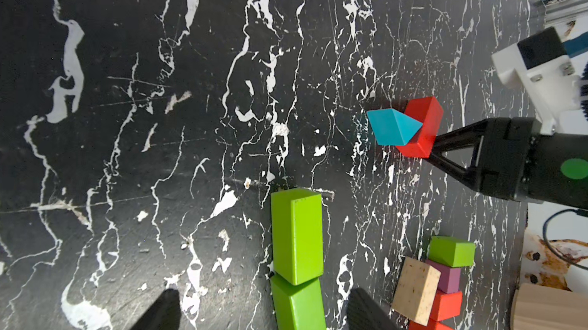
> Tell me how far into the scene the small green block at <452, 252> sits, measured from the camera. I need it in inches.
12.5 inches.
